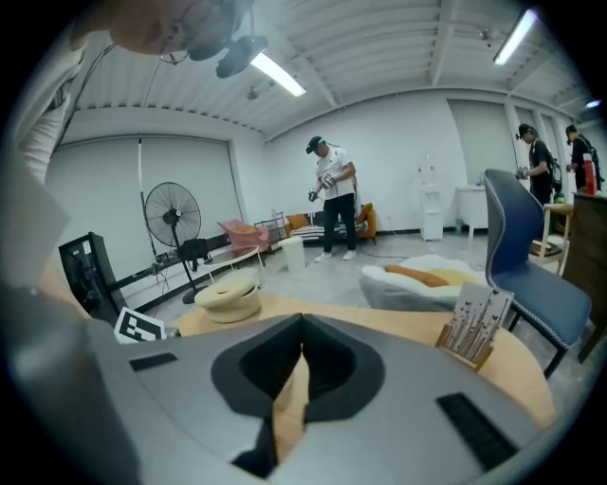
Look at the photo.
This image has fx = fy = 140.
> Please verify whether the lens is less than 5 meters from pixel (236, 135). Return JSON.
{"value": true}
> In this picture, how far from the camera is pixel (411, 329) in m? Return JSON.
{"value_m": 0.26}
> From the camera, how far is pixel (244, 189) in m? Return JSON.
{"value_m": 2.66}
